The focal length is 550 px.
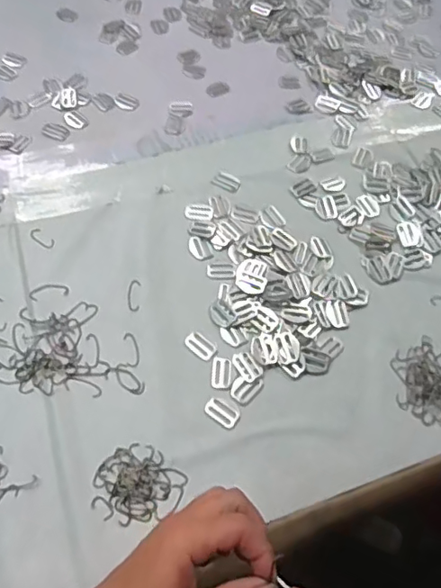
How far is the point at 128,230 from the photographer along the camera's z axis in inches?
24.94

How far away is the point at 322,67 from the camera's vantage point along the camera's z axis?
31.22 inches

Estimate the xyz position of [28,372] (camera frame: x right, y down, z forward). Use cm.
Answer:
(-18.8, 7.6, 54.2)

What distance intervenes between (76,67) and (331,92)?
14.42 inches

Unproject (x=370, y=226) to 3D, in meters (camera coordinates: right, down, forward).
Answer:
(0.179, -0.081, 0.645)

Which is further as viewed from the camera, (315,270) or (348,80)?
(348,80)

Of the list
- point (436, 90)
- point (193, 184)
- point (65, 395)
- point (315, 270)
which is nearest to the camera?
point (65, 395)

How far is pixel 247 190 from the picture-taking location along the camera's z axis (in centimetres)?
67.4

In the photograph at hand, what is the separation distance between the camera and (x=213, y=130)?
0.726 metres

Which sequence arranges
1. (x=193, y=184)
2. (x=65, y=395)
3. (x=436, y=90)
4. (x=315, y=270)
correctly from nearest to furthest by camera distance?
(x=65, y=395) < (x=315, y=270) < (x=193, y=184) < (x=436, y=90)

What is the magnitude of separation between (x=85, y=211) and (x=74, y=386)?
21.7 cm

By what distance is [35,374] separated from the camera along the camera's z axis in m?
0.541

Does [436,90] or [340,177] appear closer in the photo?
[340,177]

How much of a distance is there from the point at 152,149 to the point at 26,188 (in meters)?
0.163

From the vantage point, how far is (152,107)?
2.437 feet

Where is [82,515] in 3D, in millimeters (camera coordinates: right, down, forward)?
(-118, 190, 478)

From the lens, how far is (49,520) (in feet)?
1.558

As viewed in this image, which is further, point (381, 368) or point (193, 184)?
point (193, 184)

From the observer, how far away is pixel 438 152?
2.334 feet

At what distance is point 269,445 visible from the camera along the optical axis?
20.31 inches

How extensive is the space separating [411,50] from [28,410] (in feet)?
2.450

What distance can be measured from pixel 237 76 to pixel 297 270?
0.346 m

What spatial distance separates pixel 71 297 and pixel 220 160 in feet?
0.855
